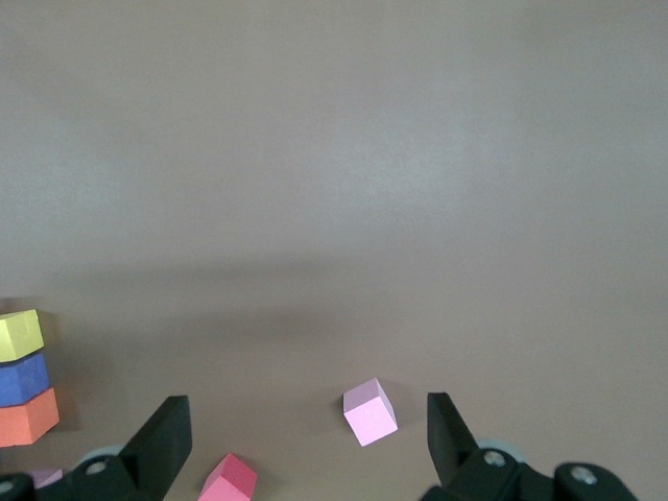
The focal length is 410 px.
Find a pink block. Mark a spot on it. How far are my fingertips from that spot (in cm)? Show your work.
Where the fingertips would meet: pixel (309, 399), depth ≈ 16.4 cm
Pink block: pixel (367, 407), depth ≈ 58.6 cm
Forward = object depth - fingertip depth = 58.6 - 16.4 = 42.2 cm
Right of the fingertips ≈ 5.6 cm
Down from the fingertips ≈ 16.6 cm
Straight-line distance = sqrt(forward^2 + right^2 + down^2) = sqrt(42.2^2 + 5.6^2 + 16.6^2) = 45.7 cm
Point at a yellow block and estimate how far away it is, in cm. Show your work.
Location: (22, 339)
Opposite edges: (15, 313), (22, 357)
Size in the image = sqrt((22 - 15)^2 + (357 - 313)^2) = 45 px
True size ≈ 6.5 cm
Depth = focal length * true size / size in the image = 410 * 6.5 / 45 = 59.2 cm
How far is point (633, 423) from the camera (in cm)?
65.0
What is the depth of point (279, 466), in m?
0.662
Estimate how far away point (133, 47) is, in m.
0.589
